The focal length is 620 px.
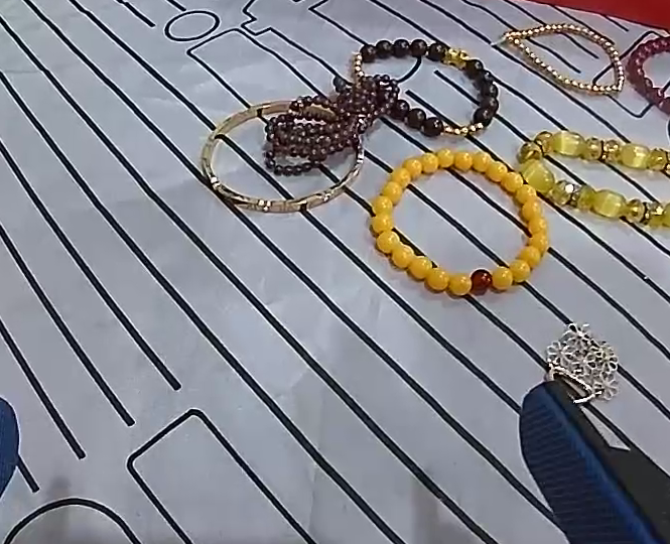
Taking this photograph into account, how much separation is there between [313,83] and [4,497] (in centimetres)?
20.2

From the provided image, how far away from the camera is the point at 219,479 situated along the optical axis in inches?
6.78

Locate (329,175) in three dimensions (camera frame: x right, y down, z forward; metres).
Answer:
(-0.002, -0.036, 0.233)

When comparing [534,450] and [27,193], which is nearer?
[534,450]

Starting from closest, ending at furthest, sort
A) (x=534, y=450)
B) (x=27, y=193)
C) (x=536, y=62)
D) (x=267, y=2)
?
(x=534, y=450) → (x=27, y=193) → (x=536, y=62) → (x=267, y=2)

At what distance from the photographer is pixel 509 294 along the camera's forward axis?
0.208 m

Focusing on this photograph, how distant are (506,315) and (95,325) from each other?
0.453ft

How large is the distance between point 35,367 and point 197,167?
0.098 meters

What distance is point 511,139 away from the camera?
0.245 m

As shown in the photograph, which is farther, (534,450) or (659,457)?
(659,457)

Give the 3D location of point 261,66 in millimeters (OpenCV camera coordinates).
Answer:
(-32, -90, 261)

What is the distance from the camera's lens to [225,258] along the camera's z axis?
8.36 inches

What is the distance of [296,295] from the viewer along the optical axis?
0.206 metres

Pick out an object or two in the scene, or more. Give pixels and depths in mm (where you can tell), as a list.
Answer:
- silver flower pendant [585, 362]: 194 mm
- thin gold bead bracelet [563, 56]
- gold bangle [282, 205]
- yellow bead bracelet [460, 221]
- striped grey bedsheet [161, 362]: 191 mm
- yellow crystal bracelet [622, 171]

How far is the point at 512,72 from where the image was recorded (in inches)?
10.43

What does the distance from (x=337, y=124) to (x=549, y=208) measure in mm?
89

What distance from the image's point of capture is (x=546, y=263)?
0.215 m

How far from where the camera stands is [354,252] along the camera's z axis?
21.5 centimetres
